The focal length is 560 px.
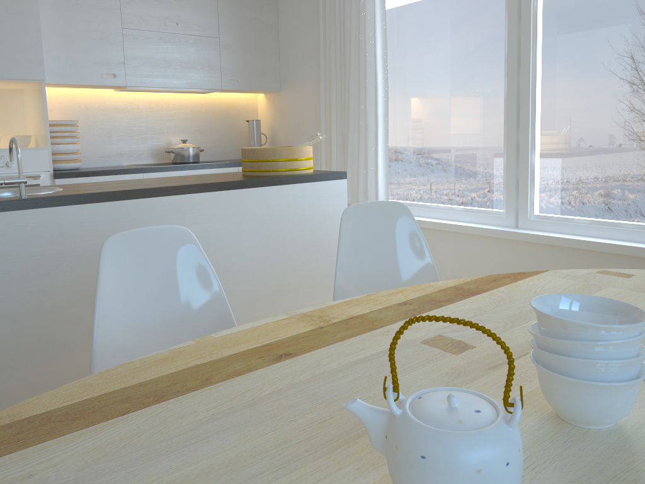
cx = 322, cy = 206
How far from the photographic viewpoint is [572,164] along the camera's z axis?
10.2ft

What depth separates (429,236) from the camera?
385 centimetres

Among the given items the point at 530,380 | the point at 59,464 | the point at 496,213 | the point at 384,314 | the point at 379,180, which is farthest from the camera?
the point at 379,180

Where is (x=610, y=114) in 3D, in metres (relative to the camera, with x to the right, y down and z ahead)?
(1.52, -0.49, 2.94)

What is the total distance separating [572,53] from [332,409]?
285cm

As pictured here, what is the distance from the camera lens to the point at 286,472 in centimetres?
68

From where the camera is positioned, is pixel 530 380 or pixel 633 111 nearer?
pixel 530 380

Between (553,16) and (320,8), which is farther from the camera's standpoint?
(320,8)

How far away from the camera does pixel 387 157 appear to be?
4035 mm

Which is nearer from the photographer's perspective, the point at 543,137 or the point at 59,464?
the point at 59,464

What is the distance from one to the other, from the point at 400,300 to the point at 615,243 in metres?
1.98

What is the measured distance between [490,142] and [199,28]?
2480 mm

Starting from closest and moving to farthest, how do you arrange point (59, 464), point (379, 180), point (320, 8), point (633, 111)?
point (59, 464), point (633, 111), point (379, 180), point (320, 8)

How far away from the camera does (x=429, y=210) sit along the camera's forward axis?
3.91m

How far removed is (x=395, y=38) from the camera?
4.02 meters

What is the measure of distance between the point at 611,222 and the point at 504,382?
2.42m

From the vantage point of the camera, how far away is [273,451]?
73cm

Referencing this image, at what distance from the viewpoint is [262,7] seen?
483cm

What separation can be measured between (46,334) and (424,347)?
1554 mm

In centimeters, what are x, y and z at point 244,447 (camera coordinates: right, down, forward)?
(-10, 32, 74)

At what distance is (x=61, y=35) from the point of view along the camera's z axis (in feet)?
12.5

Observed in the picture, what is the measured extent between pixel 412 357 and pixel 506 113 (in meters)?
2.69

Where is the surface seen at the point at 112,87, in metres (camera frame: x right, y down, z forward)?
(-1.58, -0.90, 4.18)
